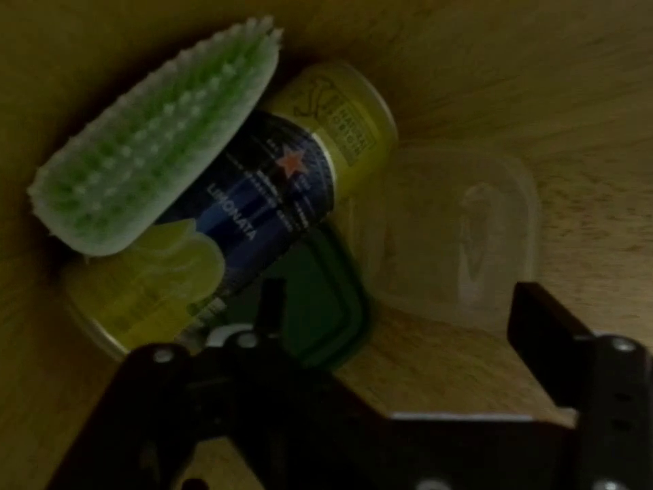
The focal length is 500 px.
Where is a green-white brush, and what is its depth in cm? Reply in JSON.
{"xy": [128, 164], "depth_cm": 16.4}
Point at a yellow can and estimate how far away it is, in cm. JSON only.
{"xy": [313, 141], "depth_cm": 19.6}
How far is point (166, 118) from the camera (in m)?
0.17
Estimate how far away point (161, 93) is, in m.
0.17
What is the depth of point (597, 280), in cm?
21.7
